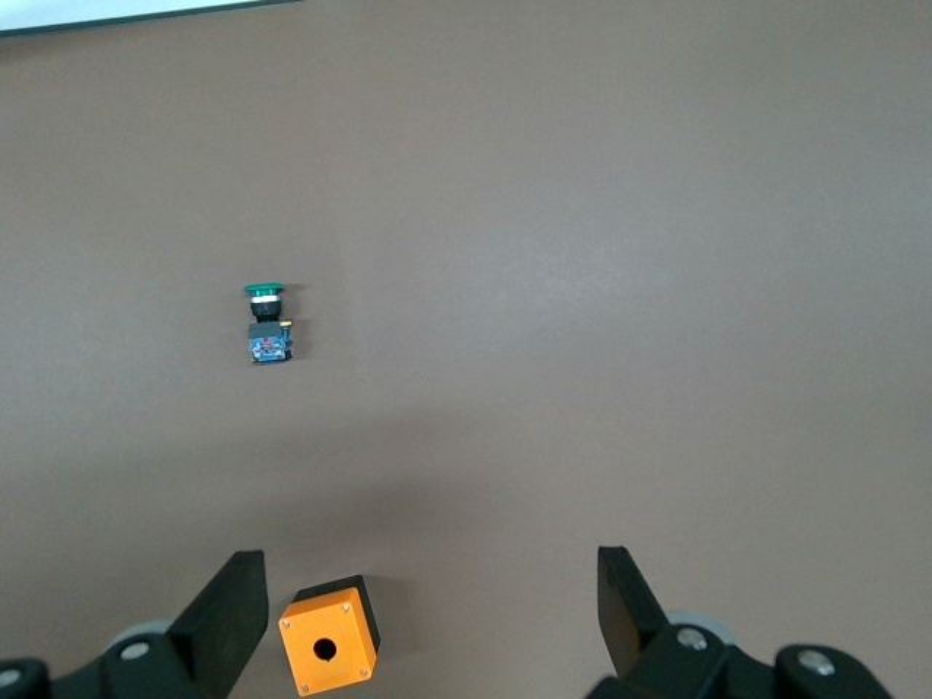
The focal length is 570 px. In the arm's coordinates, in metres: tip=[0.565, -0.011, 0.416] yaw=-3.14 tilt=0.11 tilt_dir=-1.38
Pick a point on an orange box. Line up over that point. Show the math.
Orange box: pixel (328, 629)
Where the gripper would land: (464, 403)
Gap right in the picture ~ -0.131 m
Gap up in the picture ~ -0.210 m
Picture right, in the arm's axes = (cos(yaw), sin(yaw)) = (cos(-3.14), sin(-3.14)) = (-1.000, -0.002)
Picture up, in the arm's axes = (-sin(yaw), cos(yaw)) = (0.002, -1.000)
Move = gap right * picture right + gap up * picture up = -0.131 * (-1.000, -0.002) + (-0.210) * (0.002, -1.000) = (0.131, 0.210) m
Goal = tip + move = (0.565, -0.011) + (0.131, 0.210) = (0.696, 0.199) m
Length of the move = sqrt(0.131**2 + 0.210**2) = 0.248 m
Lined up already (within 0.02 m)? 0.248 >= 0.02, so no
